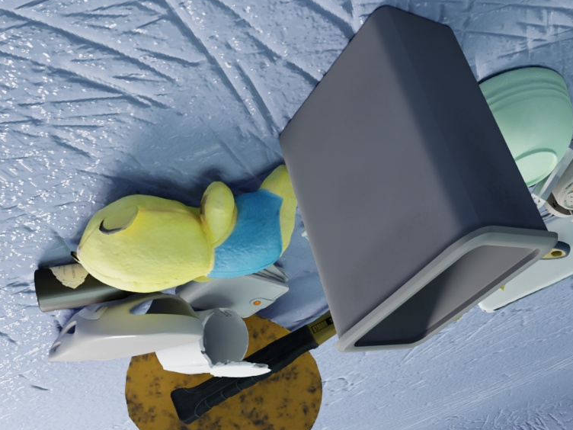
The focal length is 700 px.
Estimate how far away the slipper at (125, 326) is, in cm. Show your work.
Edges: (48, 355), (201, 320)
True size across the view ≈ 18.3 cm
Apparent size = √((201 - 48)² + (355 - 320)²) = 157 px
Depth = focal length × true size / apparent size = 700 × 18.3 / 157 = 81.6 cm
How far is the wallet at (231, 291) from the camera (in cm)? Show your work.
Edges: (180, 297), (286, 275)
True size across the view ≈ 13.3 cm
Apparent size = √((286 - 180)² + (297 - 275)²) = 108 px
Depth = focal length × true size / apparent size = 700 × 13.3 / 108 = 86.2 cm
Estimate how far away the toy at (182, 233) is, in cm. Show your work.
Edges: (75, 253), (296, 209)
True size across the view ≈ 22.5 cm
Apparent size = √((296 - 75)² + (253 - 209)²) = 225 px
Depth = focal length × true size / apparent size = 700 × 22.5 / 225 = 70.0 cm
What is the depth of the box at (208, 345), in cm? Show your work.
Edges: (161, 365), (266, 365)
True size across the view ≈ 12.6 cm
Apparent size = 266 - 161 = 105 px
Depth = focal length × true size / apparent size = 700 × 12.6 / 105 = 84.0 cm
